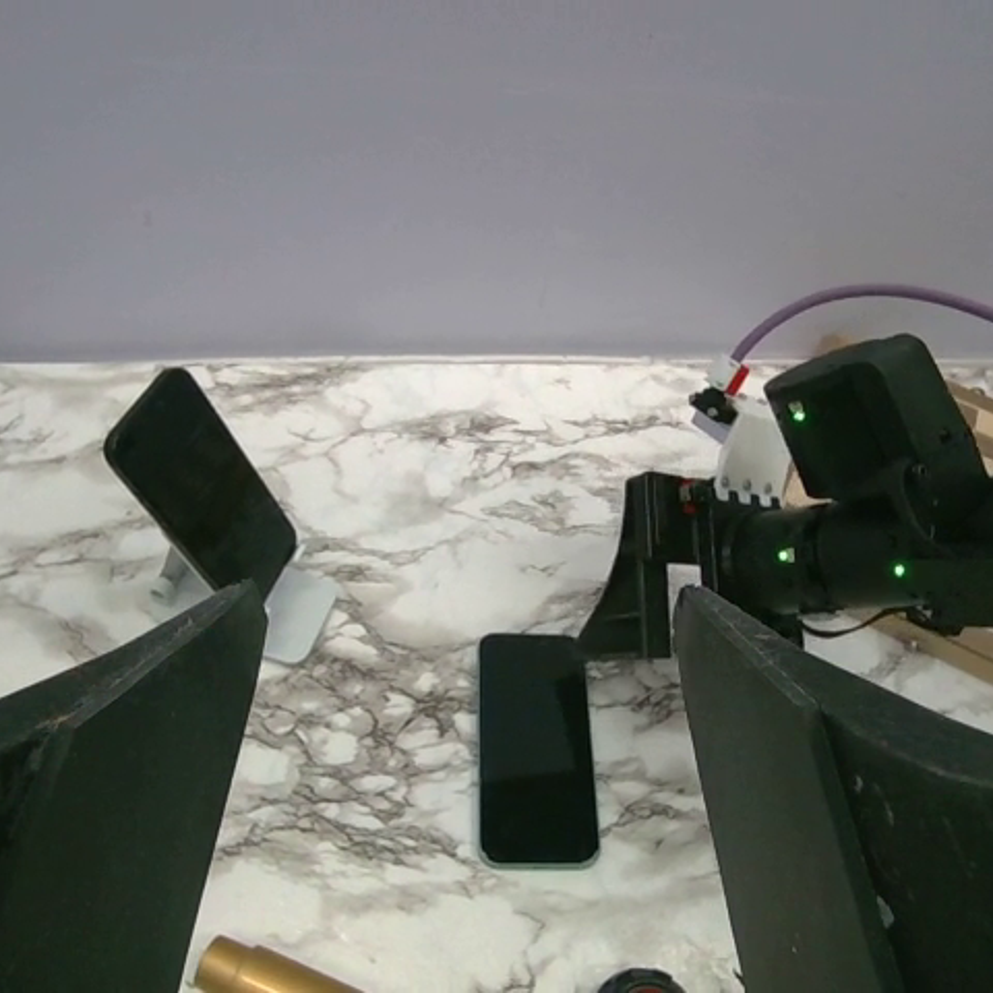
If someone blew on the white holder at (301, 600) from the side facing the middle of the photo, which way would it drift in the image, right or left?
left
Starting from the centre of the picture, which direction leads away from the white holder at (301, 600), right or left?
right
